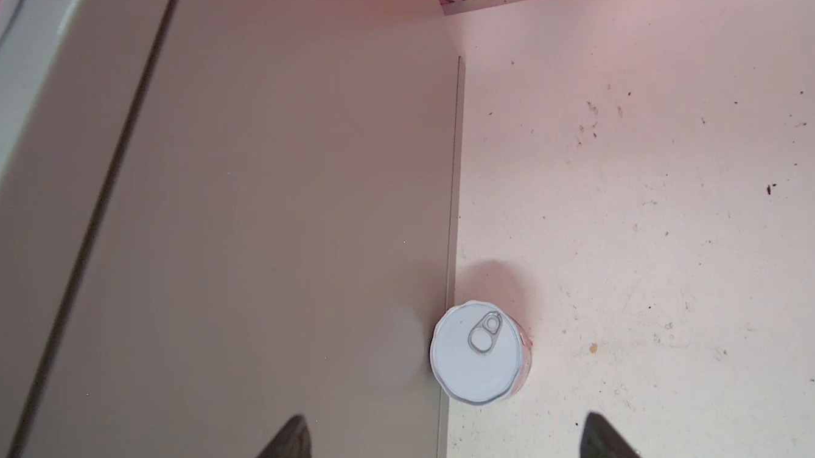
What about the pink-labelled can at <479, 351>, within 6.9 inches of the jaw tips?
nope
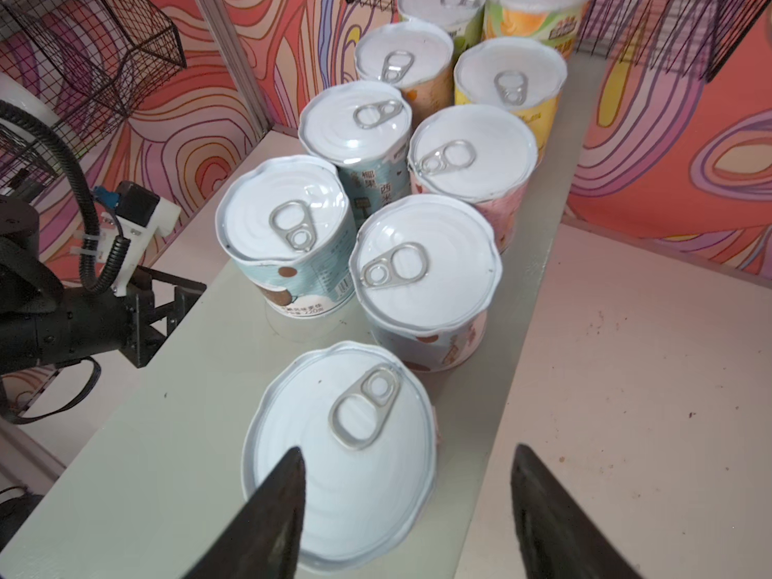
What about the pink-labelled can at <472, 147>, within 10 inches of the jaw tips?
yep
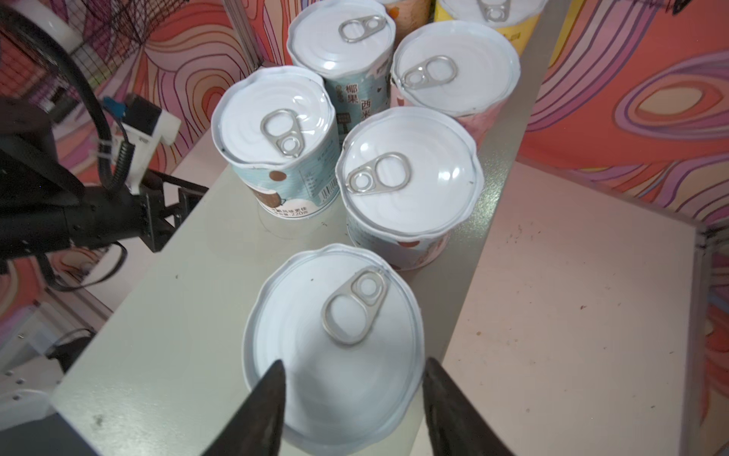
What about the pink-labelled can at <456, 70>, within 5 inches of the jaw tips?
nope
